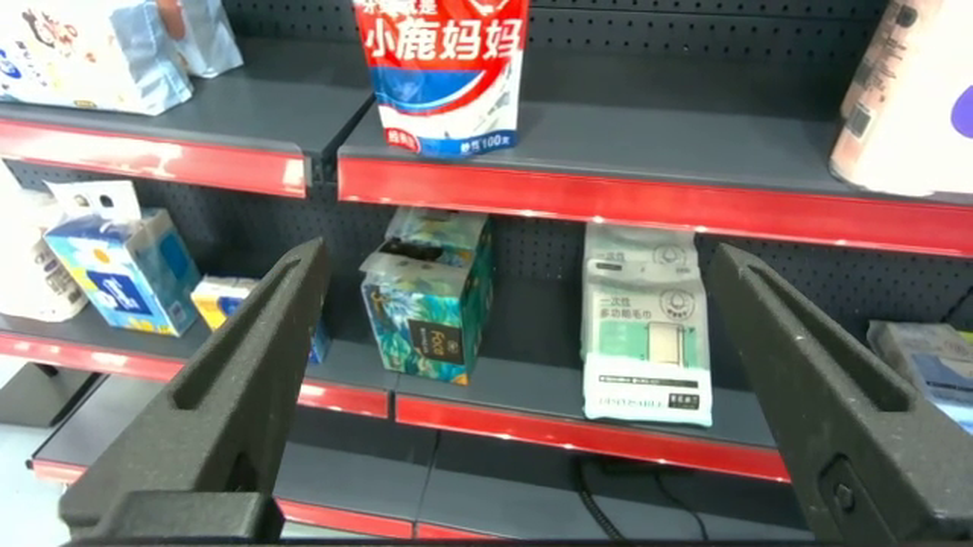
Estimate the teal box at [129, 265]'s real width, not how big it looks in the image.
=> About 16.8 cm.
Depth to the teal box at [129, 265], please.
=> Roughly 69.0 cm from the viewpoint.
